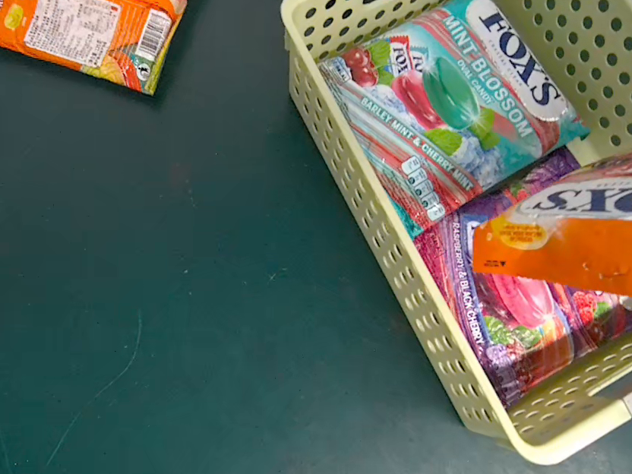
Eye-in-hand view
what is distance of point (40,102) to the camera
Reply in plain English.
Answer:
Relative to the camera, point (40,102) sits at a depth of 38.7 cm.
closest to cam between point (96,425) and point (255,172)? Reply in plain English.
Answer:
Of point (96,425) and point (255,172), nearest the camera position is point (96,425).
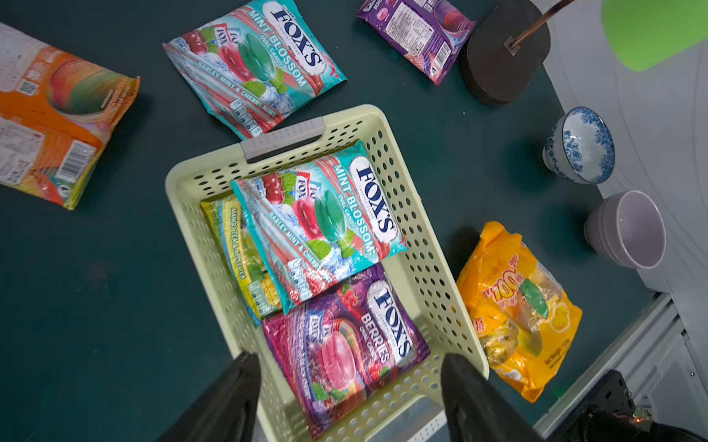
what is distance of point (529,222) to the camera
Reply in plain English.
Answer:
Relative to the camera, point (529,222) sits at a depth of 42.2 cm.
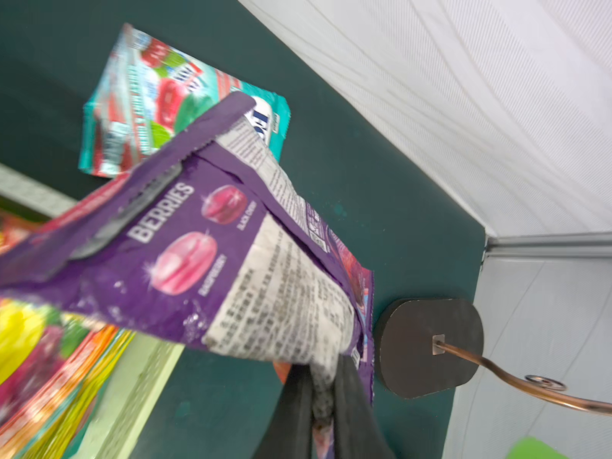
what is distance of the stand at (427,345) to the camera
Reply in plain English.
Answer:
Relative to the camera, the stand at (427,345) sits at a depth of 37.1 cm.
